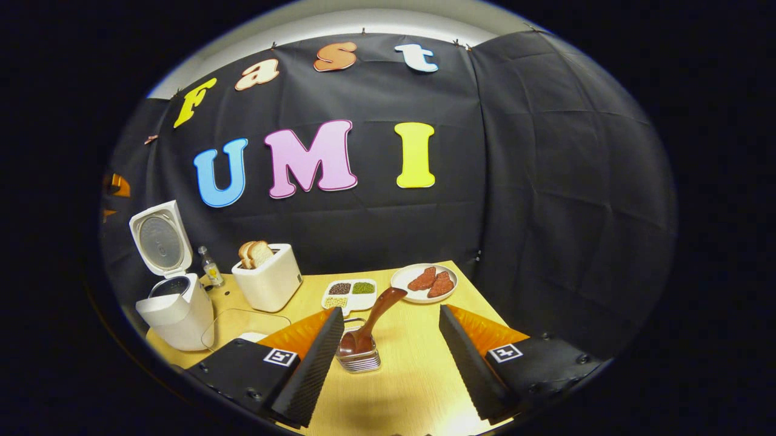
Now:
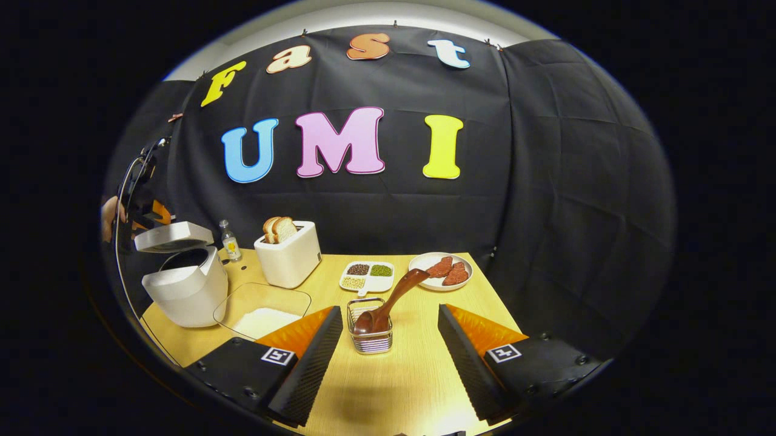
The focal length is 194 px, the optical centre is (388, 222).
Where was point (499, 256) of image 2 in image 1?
[484, 260]
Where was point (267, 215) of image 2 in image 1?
[243, 240]
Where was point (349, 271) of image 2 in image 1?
[331, 291]
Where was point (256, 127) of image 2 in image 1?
[226, 148]
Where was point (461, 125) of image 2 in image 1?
[432, 130]
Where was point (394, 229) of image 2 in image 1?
[373, 244]
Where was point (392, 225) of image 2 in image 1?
[370, 240]
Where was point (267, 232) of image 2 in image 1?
[243, 257]
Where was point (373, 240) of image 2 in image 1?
[352, 256]
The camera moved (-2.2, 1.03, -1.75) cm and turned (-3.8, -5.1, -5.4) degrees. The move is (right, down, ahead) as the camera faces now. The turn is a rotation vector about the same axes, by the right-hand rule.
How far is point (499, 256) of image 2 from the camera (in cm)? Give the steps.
Same point in image 1: (484, 260)
Lens distortion: too large to triangulate
Estimated depth ≈ 84.9 cm
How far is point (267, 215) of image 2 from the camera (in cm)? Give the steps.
Same point in image 1: (243, 240)
Lens distortion: too large to triangulate
Estimated depth ≈ 72.1 cm
